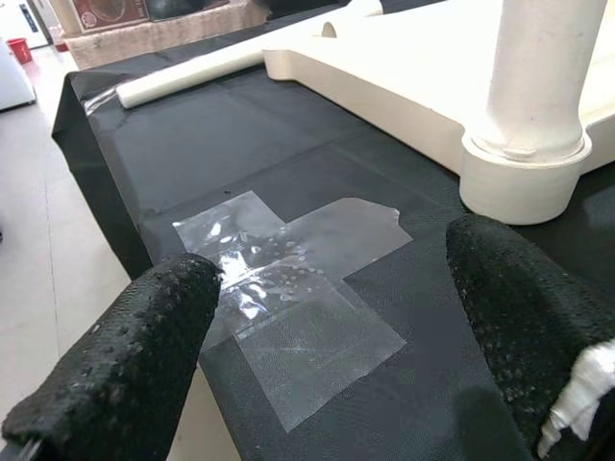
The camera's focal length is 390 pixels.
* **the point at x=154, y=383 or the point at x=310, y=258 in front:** point at x=154, y=383
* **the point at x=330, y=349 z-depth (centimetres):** 15
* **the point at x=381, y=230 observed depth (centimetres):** 21
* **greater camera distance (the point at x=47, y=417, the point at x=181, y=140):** point at x=181, y=140
